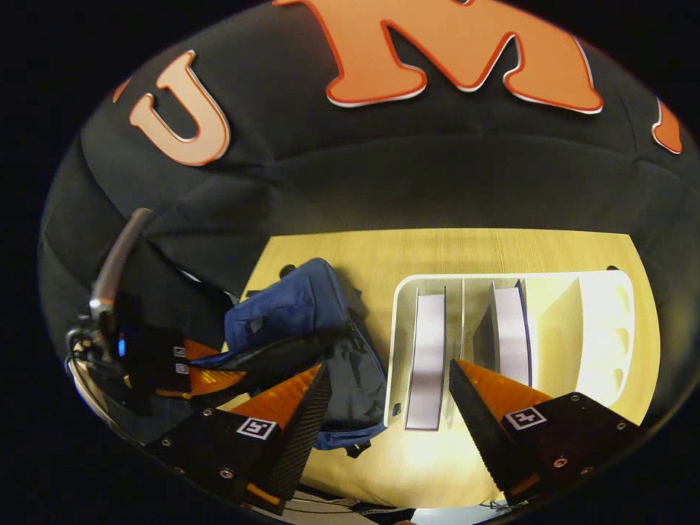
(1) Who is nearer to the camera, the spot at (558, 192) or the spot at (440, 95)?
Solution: the spot at (440, 95)
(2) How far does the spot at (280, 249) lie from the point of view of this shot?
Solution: around 66.7 cm
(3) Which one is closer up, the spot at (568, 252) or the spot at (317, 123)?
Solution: the spot at (317, 123)
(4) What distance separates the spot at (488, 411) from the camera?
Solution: around 6.9 cm
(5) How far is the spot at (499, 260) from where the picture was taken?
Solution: around 42.8 cm
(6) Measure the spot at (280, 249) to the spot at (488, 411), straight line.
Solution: around 66.4 cm
